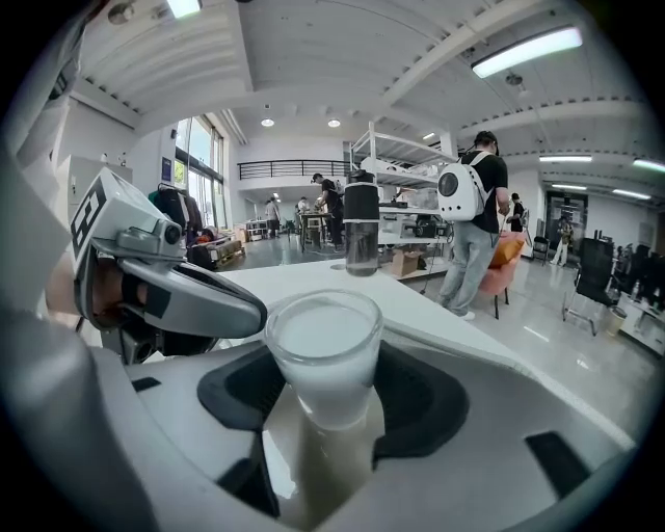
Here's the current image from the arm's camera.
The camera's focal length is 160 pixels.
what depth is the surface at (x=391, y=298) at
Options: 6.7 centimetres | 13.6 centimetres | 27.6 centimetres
27.6 centimetres
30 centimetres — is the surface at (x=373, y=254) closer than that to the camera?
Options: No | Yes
No
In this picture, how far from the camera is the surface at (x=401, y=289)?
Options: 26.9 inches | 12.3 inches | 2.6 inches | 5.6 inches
12.3 inches
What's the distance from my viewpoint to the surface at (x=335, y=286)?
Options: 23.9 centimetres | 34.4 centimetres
34.4 centimetres
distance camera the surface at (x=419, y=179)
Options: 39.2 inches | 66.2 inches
66.2 inches
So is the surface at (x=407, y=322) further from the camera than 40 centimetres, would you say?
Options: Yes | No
No
